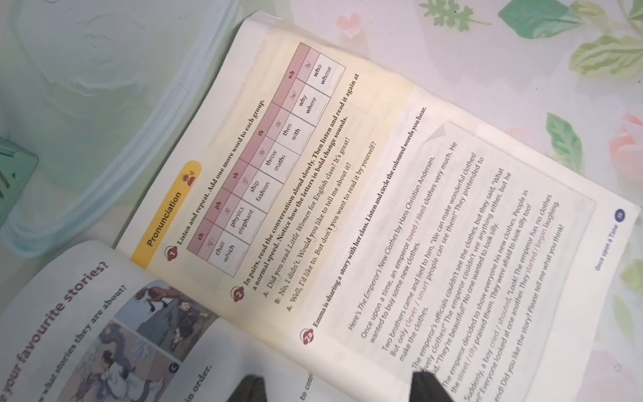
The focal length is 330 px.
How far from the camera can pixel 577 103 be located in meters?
0.198

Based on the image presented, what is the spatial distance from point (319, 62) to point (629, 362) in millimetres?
245

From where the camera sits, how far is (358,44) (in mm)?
209

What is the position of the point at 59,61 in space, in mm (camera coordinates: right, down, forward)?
(-170, -86, 222)

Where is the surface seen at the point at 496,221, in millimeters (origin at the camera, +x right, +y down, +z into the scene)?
(105, 11, 193)

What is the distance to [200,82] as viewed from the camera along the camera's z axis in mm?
213

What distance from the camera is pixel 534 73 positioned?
201mm

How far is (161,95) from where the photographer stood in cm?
21.4

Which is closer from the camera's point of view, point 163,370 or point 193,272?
point 163,370

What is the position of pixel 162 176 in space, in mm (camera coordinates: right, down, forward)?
(-97, -14, 208)

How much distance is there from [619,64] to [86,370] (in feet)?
1.114

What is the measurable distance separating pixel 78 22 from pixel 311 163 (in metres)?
0.180

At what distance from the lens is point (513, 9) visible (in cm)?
20.6

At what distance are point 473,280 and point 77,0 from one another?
305 millimetres

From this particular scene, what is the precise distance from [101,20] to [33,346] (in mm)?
185

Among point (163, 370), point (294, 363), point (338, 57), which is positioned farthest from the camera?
point (338, 57)

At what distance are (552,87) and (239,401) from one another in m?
0.232

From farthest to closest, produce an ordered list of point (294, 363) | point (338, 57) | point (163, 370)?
1. point (338, 57)
2. point (294, 363)
3. point (163, 370)

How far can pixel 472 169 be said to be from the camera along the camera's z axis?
19.5 centimetres

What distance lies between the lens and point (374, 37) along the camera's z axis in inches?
8.22

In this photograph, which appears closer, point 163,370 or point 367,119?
point 163,370

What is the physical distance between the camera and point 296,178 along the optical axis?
0.663 ft

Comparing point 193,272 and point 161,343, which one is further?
point 193,272
